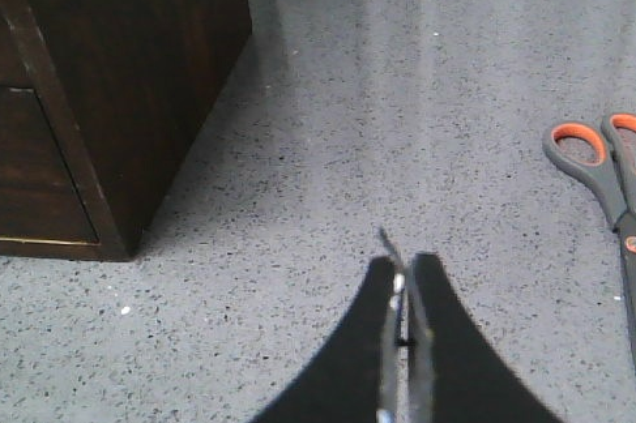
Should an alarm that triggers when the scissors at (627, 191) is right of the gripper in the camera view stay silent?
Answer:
No.
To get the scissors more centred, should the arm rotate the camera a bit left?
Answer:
No.
